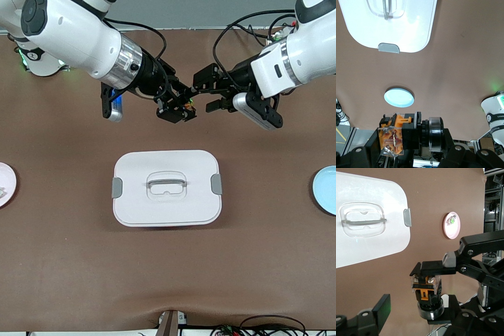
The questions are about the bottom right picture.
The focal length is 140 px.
- Distance of the switch at <426, 288> from the gripper fingertips?
1) 3.4 centimeters 2) 2.0 centimeters
- 1)
